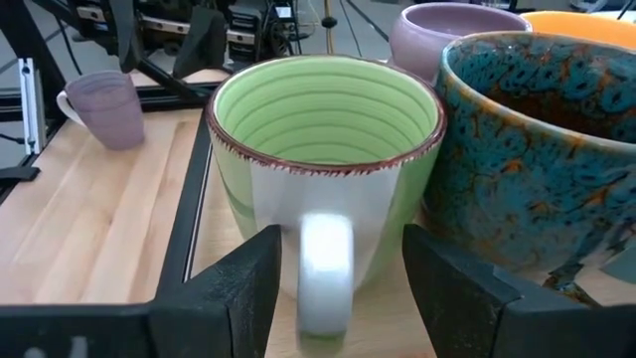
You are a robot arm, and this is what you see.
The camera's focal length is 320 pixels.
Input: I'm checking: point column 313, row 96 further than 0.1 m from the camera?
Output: Yep.
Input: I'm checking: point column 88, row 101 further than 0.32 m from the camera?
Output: Yep.
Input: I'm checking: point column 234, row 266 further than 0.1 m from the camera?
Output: Nope.
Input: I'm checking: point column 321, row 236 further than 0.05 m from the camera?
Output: Yep.
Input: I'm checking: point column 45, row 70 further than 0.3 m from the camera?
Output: Yep.
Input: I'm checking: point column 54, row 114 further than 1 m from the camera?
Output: Nope.
